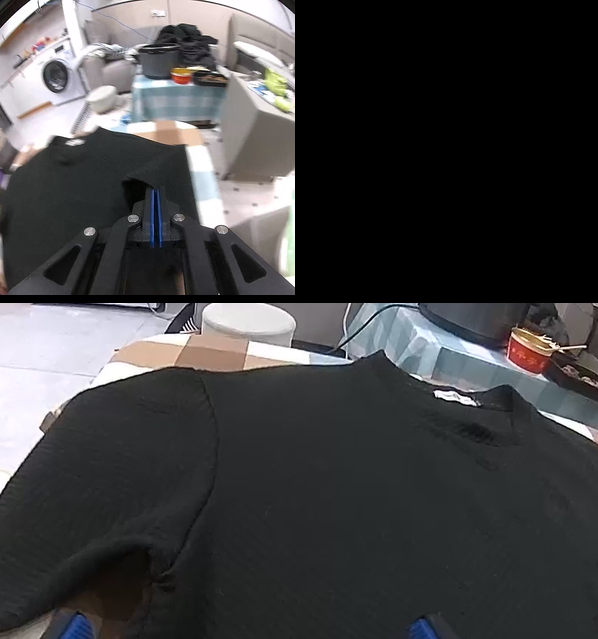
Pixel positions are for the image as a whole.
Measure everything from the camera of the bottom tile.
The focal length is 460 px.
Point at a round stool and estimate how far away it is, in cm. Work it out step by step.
Location: (249, 325)
Endpoints: (202, 315), (296, 326)
Size in the image = √((296 − 202)² + (326 − 315)²) = 95 px
Physical size ≈ 29.5 cm
Depth = focal length × physical size ÷ size in the image = 460 × 29.5 ÷ 95 = 142.8 cm
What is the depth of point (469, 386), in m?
0.915
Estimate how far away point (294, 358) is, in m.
0.518
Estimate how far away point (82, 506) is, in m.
0.243
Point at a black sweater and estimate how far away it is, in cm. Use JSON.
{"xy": [375, 510], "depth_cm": 25.8}
